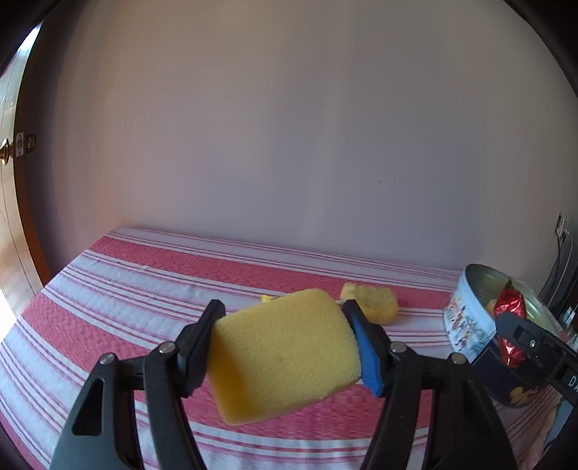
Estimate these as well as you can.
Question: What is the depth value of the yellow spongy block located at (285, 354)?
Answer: Approximately 0.082m.

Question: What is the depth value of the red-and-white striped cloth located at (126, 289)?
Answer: Approximately 0.224m.

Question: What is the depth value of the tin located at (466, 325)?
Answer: Approximately 0.192m.

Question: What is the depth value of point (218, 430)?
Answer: Approximately 0.114m.

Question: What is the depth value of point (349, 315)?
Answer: Approximately 0.098m.

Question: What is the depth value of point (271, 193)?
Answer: Approximately 0.351m.

